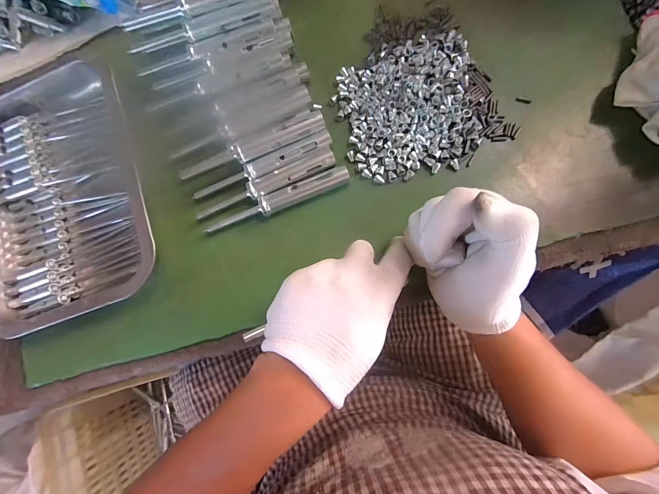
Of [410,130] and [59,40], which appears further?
[59,40]

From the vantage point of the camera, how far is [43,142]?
13.55 inches

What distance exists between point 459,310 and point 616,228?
0.171 m

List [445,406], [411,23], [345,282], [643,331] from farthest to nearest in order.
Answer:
[643,331] → [445,406] → [411,23] → [345,282]

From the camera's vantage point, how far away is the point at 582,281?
1.557 feet

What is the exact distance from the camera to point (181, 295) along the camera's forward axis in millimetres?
306

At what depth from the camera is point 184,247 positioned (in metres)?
0.307

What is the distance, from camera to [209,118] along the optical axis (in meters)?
0.294

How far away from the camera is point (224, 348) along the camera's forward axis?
299 mm

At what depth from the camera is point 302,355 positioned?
0.198 metres

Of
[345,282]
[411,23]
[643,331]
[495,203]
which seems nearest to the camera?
[495,203]

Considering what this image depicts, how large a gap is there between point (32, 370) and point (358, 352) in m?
0.349

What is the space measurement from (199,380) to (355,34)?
470 millimetres

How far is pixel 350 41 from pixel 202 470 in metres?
0.394

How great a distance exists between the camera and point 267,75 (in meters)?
0.293

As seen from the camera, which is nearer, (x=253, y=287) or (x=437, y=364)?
(x=253, y=287)

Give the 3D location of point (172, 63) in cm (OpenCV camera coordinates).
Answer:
(-15.4, -18.0, 30.4)

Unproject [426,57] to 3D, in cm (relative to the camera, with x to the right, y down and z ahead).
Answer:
(9.3, -18.2, 29.7)

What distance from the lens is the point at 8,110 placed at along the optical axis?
349 millimetres

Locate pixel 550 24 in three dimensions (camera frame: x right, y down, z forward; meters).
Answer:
(0.207, -0.208, 0.290)

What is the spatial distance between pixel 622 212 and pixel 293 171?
0.960 ft

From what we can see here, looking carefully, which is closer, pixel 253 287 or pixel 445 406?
pixel 253 287

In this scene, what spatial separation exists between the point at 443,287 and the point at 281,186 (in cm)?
16.9
